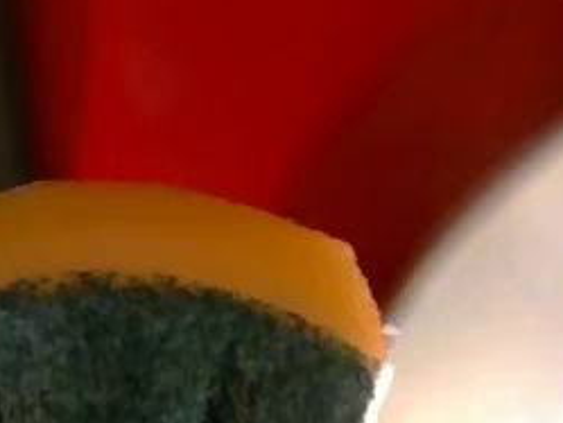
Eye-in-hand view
Based on this photo, what's the distance between the spot at pixel 521,145 and the spot at pixel 7,66? [centimetres] Answer: It comes to 9.1 cm.
What's the camera's distance to the spot at pixel 68,292? [centimetres] Answer: Roughly 6.5 cm from the viewpoint.
How far does the camera sit from the spot at pixel 299,1? [centimetres] Answer: I'd estimate 12.7 cm.
Need the farther of the spot at pixel 7,66 and the spot at pixel 107,387 from the camera. Answer: The spot at pixel 7,66, I'd say.
Say the depth of the spot at pixel 396,87. [centimetres] Answer: 13.4 cm or so.
Tell me how far into the scene the spot at pixel 243,53 sits, measured from the camera. [centimetres] Answer: Depth: 12.7 cm.
Find out if the spot at pixel 521,145 is farther than 10 cm from the camera
True or false? Answer: true
